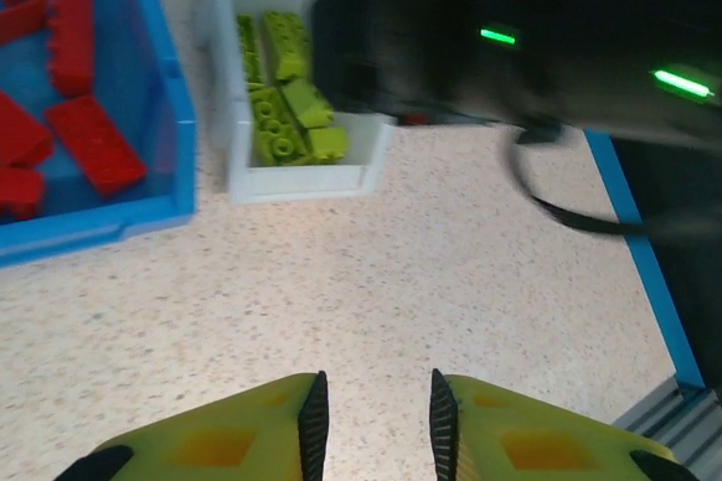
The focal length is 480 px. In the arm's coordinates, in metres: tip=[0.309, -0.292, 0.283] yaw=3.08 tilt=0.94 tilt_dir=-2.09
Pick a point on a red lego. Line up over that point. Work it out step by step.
Red lego: at (109, 163)
Where the gripper would land: (165, 391)
Gap right in the picture ≈ -0.058 m
Gap up in the picture ≈ 0.141 m
Picture right, in the arm's axes = (cos(yaw), sin(yaw)) = (cos(3.08), sin(3.08)) = (-0.998, 0.062)
Picture up, in the arm's axes = (-sin(yaw), cos(yaw)) = (-0.062, -0.998)
Move = gap right * picture right + gap up * picture up = -0.058 * (-0.998, 0.062) + 0.141 * (-0.062, -0.998) = (0.049, -0.144) m
New position = tip + move = (0.309, -0.292) + (0.049, -0.144) = (0.358, -0.436) m
Distance to move = sqrt(0.049^2 + (-0.144)^2) = 0.152 m
Already lined up (within 0.02 m)? 0.152 >= 0.02, so no
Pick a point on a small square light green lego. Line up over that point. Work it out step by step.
Small square light green lego: at (328, 141)
Where the gripper would land: (165, 391)
Gap right in the picture ≈ 0.088 m
Gap up in the picture ≈ 0.190 m
Picture right, in the arm's axes = (cos(yaw), sin(yaw)) = (cos(3.08), sin(3.08)) = (-0.998, 0.062)
Picture up, in the arm's axes = (-sin(yaw), cos(yaw)) = (-0.062, -0.998)
Move = gap right * picture right + gap up * picture up = 0.088 * (-0.998, 0.062) + 0.190 * (-0.062, -0.998) = (-0.100, -0.184) m
New position = tip + move = (0.309, -0.292) + (-0.100, -0.184) = (0.209, -0.476) m
Distance to move = sqrt((-0.100)^2 + (-0.184)^2) = 0.209 m
Already lined up (within 0.02 m)? 0.209 >= 0.02, so no
